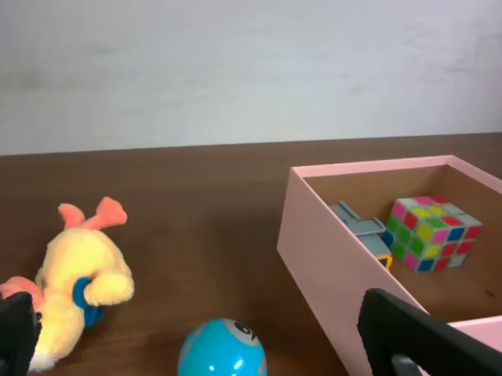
1. side-to-side offset of the box located at (x=478, y=296) from fingertips
A: left by 268 millimeters B: right by 268 millimeters
B: right by 268 millimeters
2. Is the colourful puzzle cube less than 800 millimeters from the gripper's fingertips?
A: Yes B: No
A: Yes
3. After a 80 millimeters push forward along its pointing axis, is the end effector still shy of the box located at (x=478, y=296)?
A: Yes B: No
A: Yes
